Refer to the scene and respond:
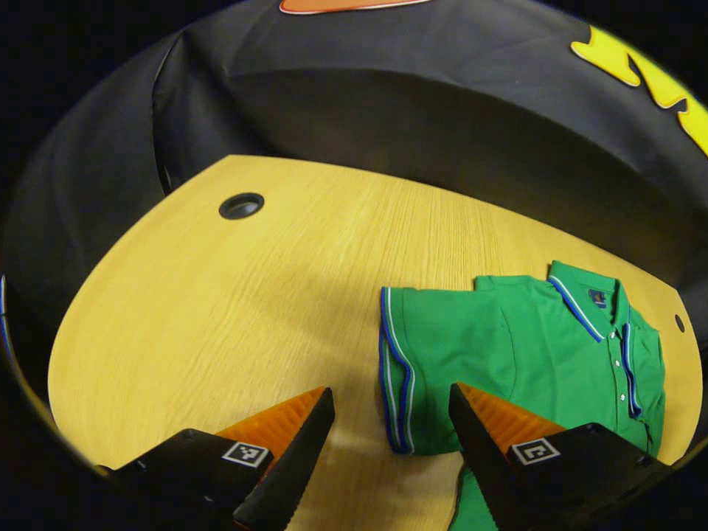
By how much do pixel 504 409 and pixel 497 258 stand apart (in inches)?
8.20

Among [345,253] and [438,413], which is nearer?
[438,413]

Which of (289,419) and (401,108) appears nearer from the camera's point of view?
(289,419)

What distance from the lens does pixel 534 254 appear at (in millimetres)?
246

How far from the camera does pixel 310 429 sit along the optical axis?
0.282ft

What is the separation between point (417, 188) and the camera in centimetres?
32.0

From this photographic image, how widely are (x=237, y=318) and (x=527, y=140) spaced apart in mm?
391

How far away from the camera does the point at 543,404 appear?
0.120m

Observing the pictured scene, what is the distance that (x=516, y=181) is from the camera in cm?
25.5

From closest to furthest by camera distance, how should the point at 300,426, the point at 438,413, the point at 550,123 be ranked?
the point at 300,426 → the point at 438,413 → the point at 550,123

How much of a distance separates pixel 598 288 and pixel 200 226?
0.549 meters

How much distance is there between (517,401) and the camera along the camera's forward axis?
129 millimetres

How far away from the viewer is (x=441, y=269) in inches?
8.86

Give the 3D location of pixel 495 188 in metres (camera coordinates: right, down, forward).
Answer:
(0.199, -0.131, 0.281)

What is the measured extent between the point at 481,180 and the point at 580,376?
0.313 metres

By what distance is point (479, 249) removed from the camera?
0.808 feet

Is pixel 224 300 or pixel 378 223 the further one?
pixel 378 223

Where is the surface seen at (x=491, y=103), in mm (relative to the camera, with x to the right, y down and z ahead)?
(148, -223, 180)

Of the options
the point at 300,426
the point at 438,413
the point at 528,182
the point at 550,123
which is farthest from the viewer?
the point at 528,182

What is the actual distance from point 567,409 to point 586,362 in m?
0.067

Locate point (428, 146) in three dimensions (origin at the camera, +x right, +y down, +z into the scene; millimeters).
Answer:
(90, -180, 264)

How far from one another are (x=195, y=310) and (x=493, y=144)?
1.293 feet

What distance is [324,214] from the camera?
10.66 inches
